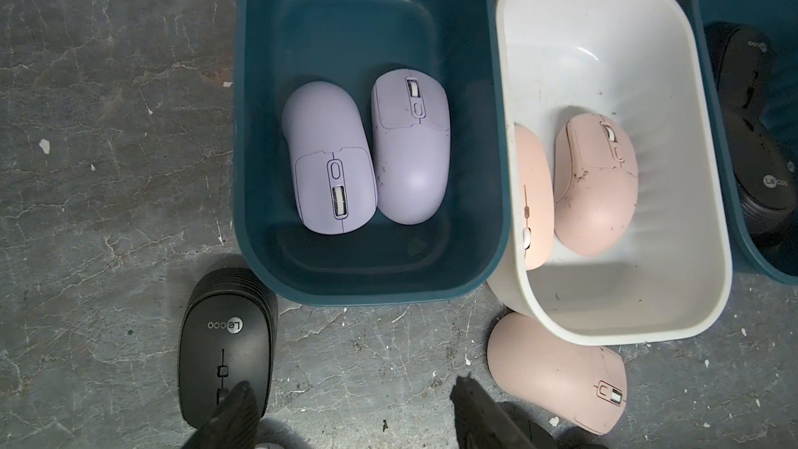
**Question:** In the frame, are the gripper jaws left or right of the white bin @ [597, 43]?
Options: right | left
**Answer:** left

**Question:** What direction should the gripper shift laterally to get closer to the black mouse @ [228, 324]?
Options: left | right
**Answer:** left

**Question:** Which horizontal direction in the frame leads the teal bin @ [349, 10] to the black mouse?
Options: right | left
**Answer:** left

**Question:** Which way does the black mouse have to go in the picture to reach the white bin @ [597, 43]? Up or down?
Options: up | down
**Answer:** up

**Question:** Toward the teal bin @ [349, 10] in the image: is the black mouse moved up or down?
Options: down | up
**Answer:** up

